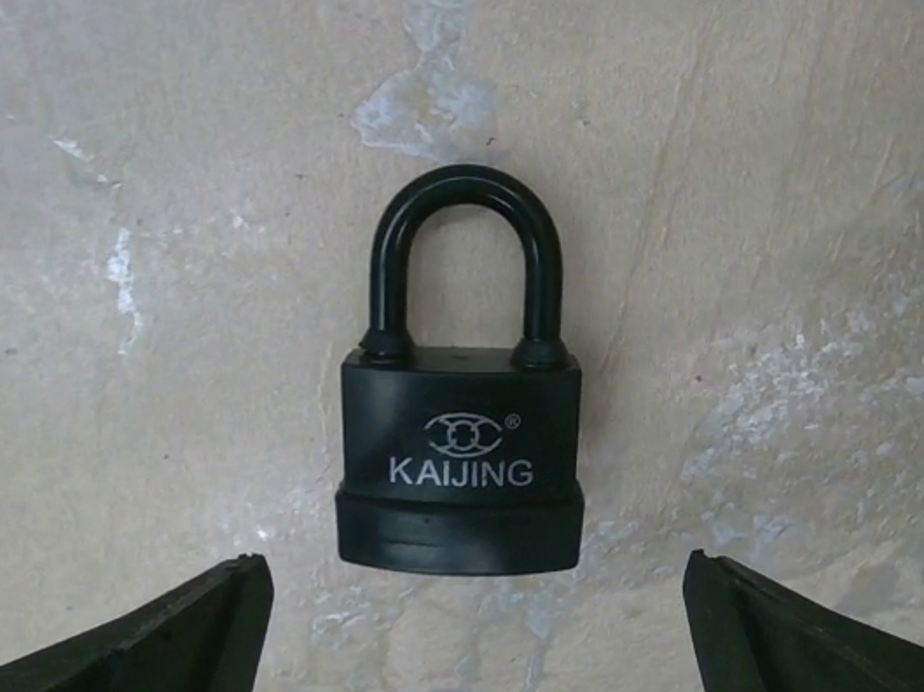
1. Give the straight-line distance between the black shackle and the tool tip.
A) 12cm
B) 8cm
B)
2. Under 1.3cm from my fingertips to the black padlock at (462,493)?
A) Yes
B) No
B)
